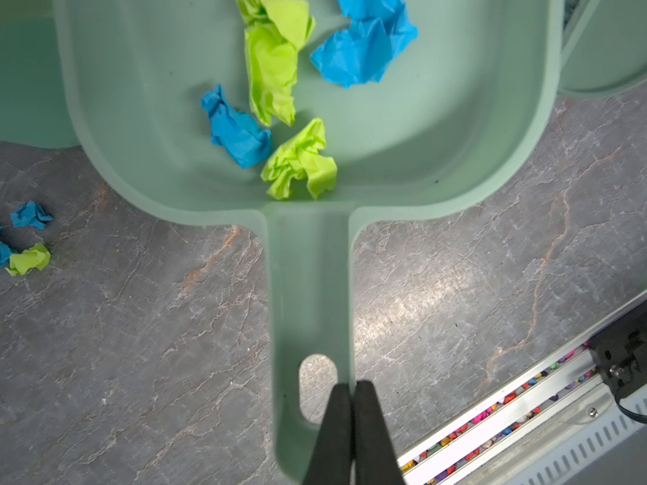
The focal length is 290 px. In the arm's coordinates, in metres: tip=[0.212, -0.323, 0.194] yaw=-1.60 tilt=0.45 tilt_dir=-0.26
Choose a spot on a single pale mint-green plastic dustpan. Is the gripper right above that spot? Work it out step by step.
Single pale mint-green plastic dustpan: pixel (420, 128)
Going straight down, the gripper lands at: (321, 286)
Offset right in the picture ~ 0.032 m
Offset up in the picture ~ 0.089 m
Picture right, in the arm's axes = (cos(yaw), sin(yaw)) = (cos(-1.60), sin(-1.60)) = (-0.029, -1.000)
Picture up, in the arm's axes = (-sin(yaw), cos(yaw)) = (1.000, -0.029)
Move = offset right * picture right + offset up * picture up = 0.032 * (-0.029, -1.000) + 0.089 * (1.000, -0.029) = (0.088, -0.035) m
New position = tip + move = (0.212, -0.323) + (0.088, -0.035) = (0.300, -0.358) m
Length of the move = sqrt(0.088**2 + (-0.035)**2) = 0.095 m
Lined up (within 0.02 m)? 0.095 >= 0.02, so no
